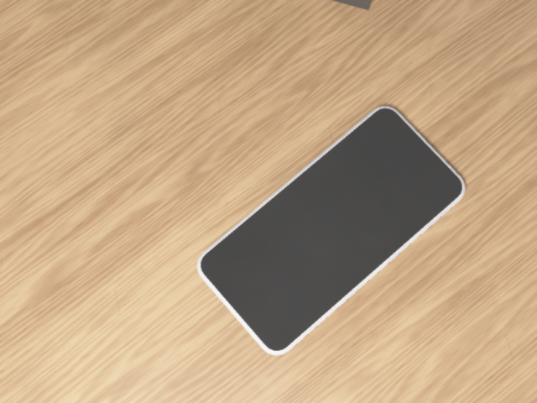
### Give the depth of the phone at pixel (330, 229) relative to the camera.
56.5cm

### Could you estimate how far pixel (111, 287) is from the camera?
56.3cm

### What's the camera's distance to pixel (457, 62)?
60.3cm

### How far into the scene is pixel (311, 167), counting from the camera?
57.5cm

